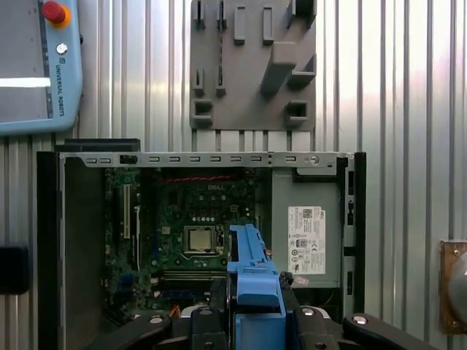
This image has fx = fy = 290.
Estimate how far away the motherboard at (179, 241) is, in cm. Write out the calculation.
True span ≈ 21.6 cm
Edge pixels: (179, 311), (180, 172)
Span in pixels = √((180 − 179)² + (311 − 172)²) = 139 px
Depth = focal length × true span / span in pixels = 290 × 21.6 / 139 = 45.1 cm
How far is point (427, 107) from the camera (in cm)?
48.5
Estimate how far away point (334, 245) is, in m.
0.327
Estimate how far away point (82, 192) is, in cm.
38.3
